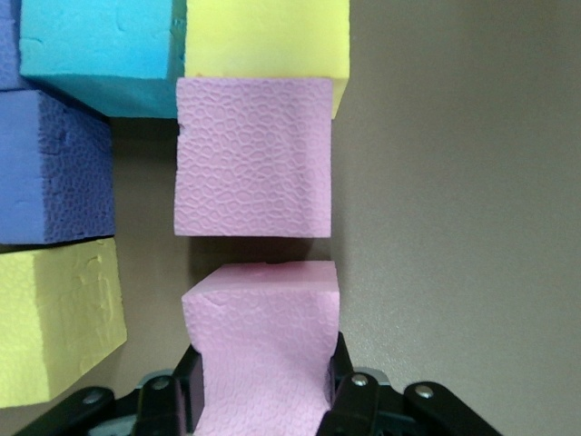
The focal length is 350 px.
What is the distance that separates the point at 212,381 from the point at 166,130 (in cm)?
13.3

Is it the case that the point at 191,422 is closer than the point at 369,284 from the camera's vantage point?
Yes

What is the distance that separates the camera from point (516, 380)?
197 mm

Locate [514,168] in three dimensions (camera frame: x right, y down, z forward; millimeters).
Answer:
(124, -28, 194)

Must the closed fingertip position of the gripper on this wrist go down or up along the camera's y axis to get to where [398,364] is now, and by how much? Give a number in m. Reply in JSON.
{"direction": "down", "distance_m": 0.022}

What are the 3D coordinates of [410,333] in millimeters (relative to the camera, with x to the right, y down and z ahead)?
(66, 64, 197)

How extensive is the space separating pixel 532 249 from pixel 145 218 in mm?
217

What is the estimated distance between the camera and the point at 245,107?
134 millimetres

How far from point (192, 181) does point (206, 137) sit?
1.8cm

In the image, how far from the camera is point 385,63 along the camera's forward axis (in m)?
0.19

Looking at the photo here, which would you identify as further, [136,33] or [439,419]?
[136,33]

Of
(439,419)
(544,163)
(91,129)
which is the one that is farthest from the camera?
(544,163)

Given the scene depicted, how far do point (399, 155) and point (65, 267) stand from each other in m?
0.17

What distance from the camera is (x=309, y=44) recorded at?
0.13 m

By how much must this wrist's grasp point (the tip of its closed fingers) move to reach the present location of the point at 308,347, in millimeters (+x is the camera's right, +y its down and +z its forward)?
(17, -12, -33)

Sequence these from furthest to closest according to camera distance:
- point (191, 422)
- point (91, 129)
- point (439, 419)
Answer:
point (91, 129), point (191, 422), point (439, 419)

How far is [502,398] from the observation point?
197 millimetres

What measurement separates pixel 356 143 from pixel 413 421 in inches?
5.40

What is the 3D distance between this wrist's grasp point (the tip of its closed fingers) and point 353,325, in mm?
56

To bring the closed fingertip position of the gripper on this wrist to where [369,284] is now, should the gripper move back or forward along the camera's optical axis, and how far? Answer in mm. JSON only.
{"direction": "forward", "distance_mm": 32}

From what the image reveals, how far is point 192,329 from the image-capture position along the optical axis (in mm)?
132

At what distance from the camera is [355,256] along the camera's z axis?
19.6 centimetres

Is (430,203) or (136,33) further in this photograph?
(430,203)

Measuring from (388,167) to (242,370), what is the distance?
0.420 feet

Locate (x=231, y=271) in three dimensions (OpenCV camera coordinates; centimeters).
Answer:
(-3.0, 2.5, 17.1)

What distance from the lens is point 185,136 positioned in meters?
0.13

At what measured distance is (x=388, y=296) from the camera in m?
0.20
